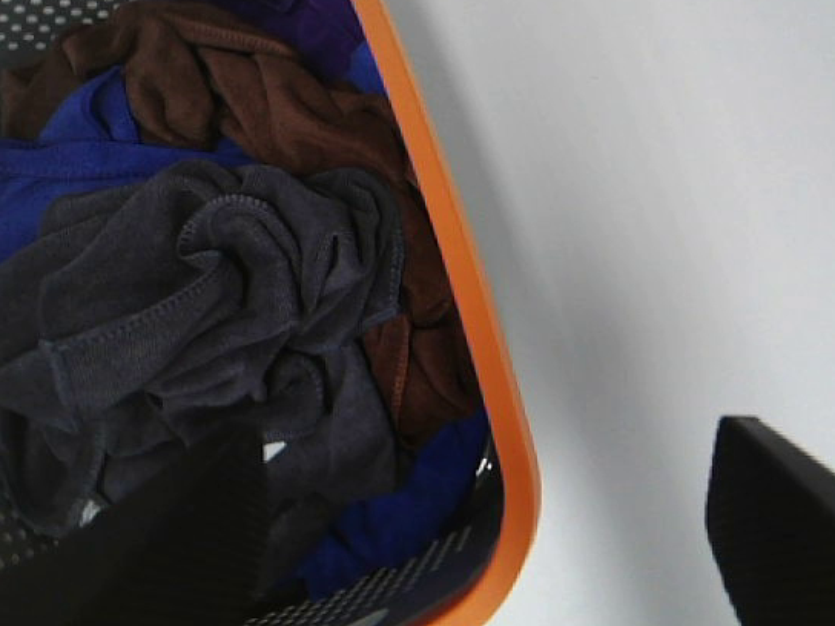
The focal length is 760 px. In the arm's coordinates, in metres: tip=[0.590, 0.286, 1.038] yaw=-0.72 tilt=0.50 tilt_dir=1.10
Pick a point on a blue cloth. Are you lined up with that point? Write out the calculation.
Blue cloth: at (381, 531)
Where the gripper would land: (526, 422)
Gap right in the image ≈ -0.077 m
Gap up in the image ≈ -0.064 m
Image right, in the arm's axes = (cos(yaw), sin(yaw)) = (cos(-0.72), sin(-0.72)) = (0.752, -0.659)
Image up, in the arm's axes = (-sin(yaw), cos(yaw)) = (0.659, 0.752)
Move = gap right * image right + gap up * image up = -0.077 * (0.752, -0.659) + (-0.064) * (0.659, 0.752) = (-0.100, 0.003) m
New position = tip + move = (0.590, 0.286) + (-0.100, 0.003) = (0.490, 0.289) m
Distance to move = sqrt((-0.100)^2 + 0.003^2) = 0.100 m
Lined up (within 0.02 m)? 0.100 >= 0.02, so no
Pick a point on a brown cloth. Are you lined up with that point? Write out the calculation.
Brown cloth: at (206, 77)
Where the gripper would land: (526, 422)
Gap right in the image ≈ -0.178 m
Gap up in the image ≈ 0.166 m
Image right, in the arm's axes = (cos(yaw), sin(yaw)) = (cos(-0.72), sin(-0.72)) = (0.752, -0.659)
Image up, in the arm's axes = (-sin(yaw), cos(yaw)) = (0.659, 0.752)
Move = gap right * image right + gap up * image up = -0.178 * (0.752, -0.659) + 0.166 * (0.659, 0.752) = (-0.024, 0.242) m
New position = tip + move = (0.590, 0.286) + (-0.024, 0.242) = (0.566, 0.528) m
Distance to move = sqrt((-0.024)^2 + 0.242^2) = 0.243 m
Lined up (within 0.02 m)? 0.243 >= 0.02, so no
